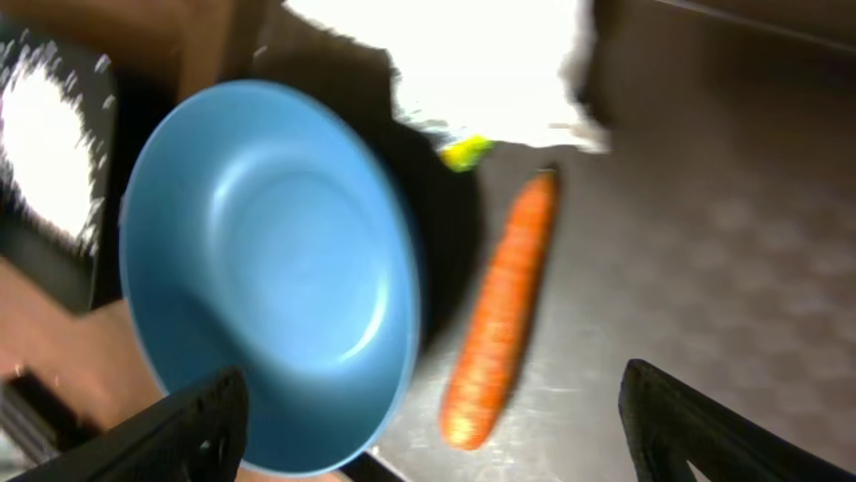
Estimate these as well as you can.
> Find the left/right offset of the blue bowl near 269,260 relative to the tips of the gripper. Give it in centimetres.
left: 9.7 centimetres
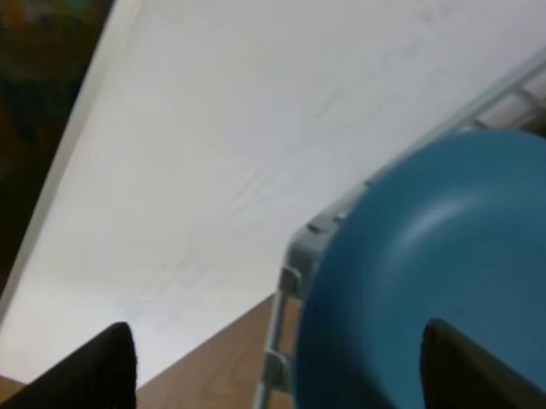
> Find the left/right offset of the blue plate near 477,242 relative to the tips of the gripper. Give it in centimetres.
right: 12.4 centimetres
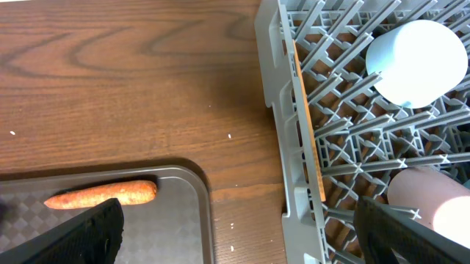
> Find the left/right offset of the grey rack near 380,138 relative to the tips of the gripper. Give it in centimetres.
right: 21.5 centimetres
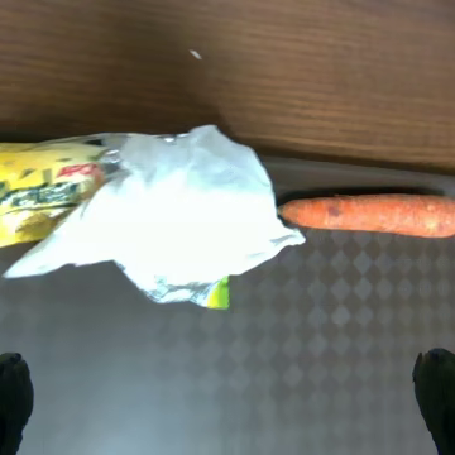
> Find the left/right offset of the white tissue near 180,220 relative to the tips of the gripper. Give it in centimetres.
left: 2.0 centimetres
